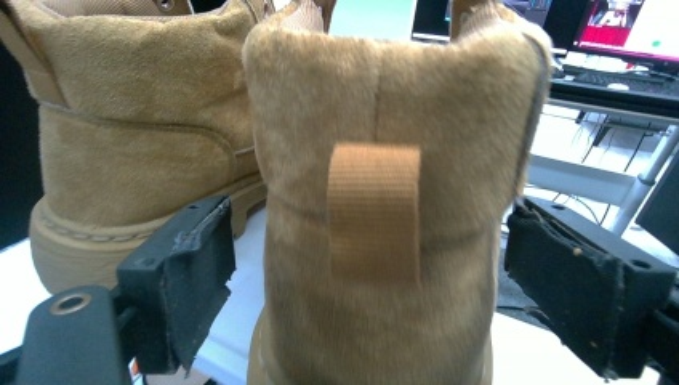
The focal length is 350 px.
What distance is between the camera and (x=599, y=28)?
4.099 ft

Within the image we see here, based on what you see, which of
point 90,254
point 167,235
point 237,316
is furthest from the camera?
point 237,316

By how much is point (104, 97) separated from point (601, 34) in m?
1.618

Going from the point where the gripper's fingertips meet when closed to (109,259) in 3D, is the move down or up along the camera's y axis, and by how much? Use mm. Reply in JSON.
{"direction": "down", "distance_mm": 24}

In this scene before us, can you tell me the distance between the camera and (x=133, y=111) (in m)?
0.141

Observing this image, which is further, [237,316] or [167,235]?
[237,316]

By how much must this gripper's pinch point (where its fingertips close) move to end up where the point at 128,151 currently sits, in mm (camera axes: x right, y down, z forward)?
(-99, -24, 36)

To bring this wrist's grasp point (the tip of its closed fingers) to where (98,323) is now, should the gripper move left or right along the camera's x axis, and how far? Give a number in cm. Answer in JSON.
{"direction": "left", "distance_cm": 4.7}

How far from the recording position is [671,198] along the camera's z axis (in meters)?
1.452

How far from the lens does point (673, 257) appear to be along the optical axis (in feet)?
4.935

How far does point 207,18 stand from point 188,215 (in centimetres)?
10.4

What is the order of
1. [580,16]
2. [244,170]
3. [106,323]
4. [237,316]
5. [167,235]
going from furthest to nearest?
[580,16]
[244,170]
[237,316]
[167,235]
[106,323]

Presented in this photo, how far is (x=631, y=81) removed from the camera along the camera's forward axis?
3.741 ft

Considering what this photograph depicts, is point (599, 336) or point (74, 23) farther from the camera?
point (74, 23)

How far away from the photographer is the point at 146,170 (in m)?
0.155

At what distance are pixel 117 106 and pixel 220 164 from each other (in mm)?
57

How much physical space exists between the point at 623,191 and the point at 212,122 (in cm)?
173.5

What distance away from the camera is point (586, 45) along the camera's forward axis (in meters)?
1.292

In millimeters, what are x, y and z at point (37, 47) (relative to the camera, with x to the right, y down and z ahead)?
(-109, -52, 125)

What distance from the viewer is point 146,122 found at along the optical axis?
0.147m

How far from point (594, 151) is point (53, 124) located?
199.3 centimetres

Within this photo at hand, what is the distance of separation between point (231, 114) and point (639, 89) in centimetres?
134.6

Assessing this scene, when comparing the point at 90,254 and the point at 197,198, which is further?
the point at 197,198

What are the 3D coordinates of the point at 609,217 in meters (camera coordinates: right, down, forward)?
(1.228, 0.115, 1.568)

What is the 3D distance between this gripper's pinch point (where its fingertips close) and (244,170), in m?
0.119

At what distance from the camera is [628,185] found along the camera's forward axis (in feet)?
4.549

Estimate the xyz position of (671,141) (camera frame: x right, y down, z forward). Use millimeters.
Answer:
(1206, -181, 1254)
